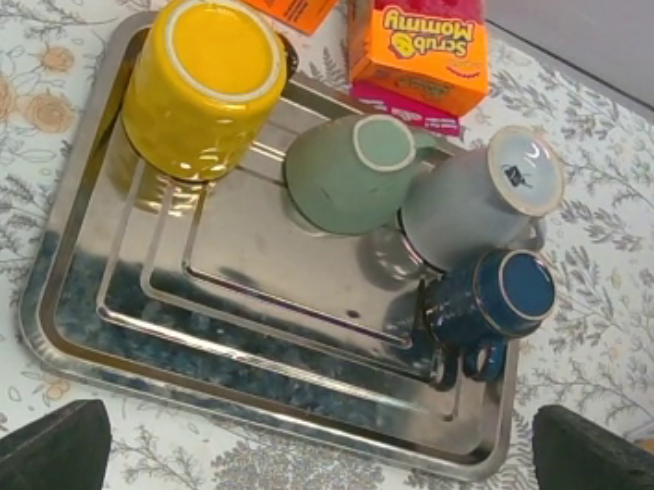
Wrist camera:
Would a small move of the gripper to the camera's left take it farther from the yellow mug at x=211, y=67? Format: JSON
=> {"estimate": "no"}
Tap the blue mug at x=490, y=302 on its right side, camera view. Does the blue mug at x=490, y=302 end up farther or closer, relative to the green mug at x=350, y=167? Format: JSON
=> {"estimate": "closer"}
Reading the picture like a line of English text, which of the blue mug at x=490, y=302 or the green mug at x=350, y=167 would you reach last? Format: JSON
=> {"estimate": "the blue mug"}
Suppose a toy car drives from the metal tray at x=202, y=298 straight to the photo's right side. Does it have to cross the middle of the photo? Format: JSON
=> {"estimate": "yes"}
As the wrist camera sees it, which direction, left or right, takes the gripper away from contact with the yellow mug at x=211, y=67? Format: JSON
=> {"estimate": "right"}
